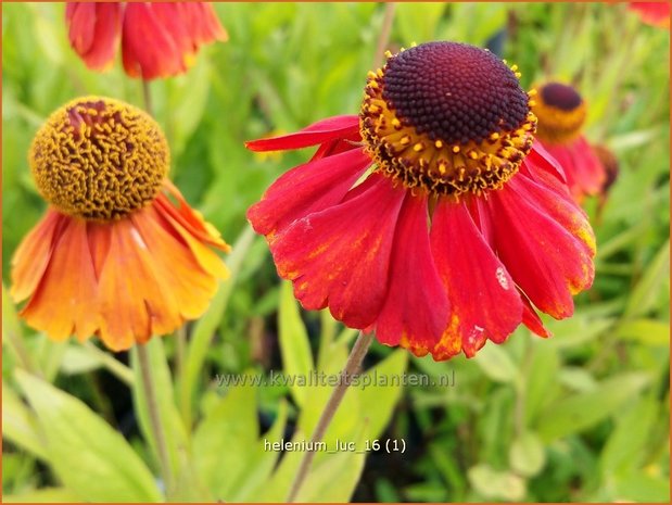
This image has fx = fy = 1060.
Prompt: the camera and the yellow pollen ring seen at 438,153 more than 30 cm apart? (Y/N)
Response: N

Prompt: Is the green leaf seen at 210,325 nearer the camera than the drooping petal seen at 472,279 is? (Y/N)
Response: N

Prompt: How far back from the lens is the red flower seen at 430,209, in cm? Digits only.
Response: 12.1

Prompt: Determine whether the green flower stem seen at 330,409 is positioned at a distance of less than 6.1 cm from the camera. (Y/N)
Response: N

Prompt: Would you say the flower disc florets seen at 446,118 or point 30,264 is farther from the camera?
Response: point 30,264

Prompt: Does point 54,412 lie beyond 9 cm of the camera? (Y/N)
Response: Y

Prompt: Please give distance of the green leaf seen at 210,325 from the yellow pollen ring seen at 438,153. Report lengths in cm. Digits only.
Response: 6.8

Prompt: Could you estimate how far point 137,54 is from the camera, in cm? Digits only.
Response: 16.1

